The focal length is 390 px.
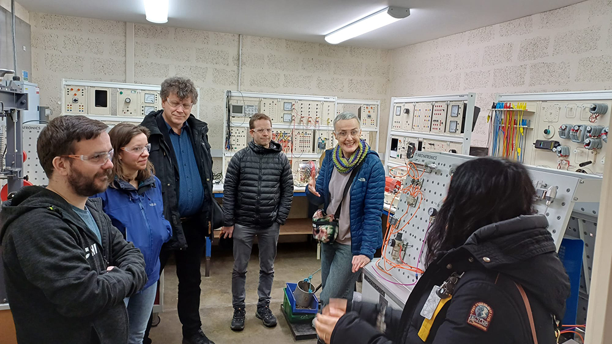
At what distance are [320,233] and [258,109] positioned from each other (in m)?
2.74

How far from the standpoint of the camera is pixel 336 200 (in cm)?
247

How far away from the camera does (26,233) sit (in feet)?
3.80

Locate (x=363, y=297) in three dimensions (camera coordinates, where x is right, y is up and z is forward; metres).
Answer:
(0.31, -0.67, 2.08)

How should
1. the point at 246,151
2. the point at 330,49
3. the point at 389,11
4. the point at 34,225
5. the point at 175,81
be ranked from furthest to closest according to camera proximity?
1. the point at 330,49
2. the point at 389,11
3. the point at 246,151
4. the point at 175,81
5. the point at 34,225

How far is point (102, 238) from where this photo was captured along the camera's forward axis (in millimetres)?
1458

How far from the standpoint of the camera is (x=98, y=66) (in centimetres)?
473

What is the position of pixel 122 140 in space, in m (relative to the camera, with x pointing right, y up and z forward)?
(-0.87, 0.15, 1.86)

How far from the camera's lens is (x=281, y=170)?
120 inches

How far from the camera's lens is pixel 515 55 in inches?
153

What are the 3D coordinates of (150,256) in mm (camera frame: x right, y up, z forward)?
(-733, -400, 1841)

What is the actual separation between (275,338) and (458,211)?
2.37 m

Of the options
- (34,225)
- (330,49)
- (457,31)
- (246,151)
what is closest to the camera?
(34,225)

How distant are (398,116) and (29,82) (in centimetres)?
384

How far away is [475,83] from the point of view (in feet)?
14.4

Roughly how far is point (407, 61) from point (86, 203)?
4.93m

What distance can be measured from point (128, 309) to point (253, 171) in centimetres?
135

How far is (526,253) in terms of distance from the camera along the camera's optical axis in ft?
2.80

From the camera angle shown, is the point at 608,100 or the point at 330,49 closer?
the point at 608,100

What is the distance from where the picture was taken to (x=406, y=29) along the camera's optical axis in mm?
4520

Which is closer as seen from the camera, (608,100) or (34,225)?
(34,225)

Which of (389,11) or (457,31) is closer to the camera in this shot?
(389,11)

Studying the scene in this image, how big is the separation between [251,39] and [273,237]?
10.4ft
